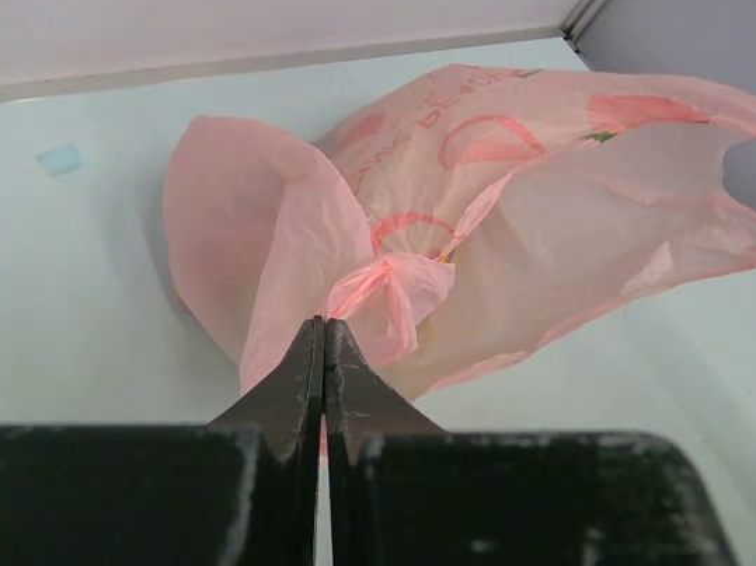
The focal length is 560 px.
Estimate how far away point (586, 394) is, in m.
0.503
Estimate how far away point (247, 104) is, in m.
0.577
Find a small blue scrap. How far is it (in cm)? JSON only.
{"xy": [61, 159], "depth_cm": 48.3}
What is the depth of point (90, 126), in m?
0.509
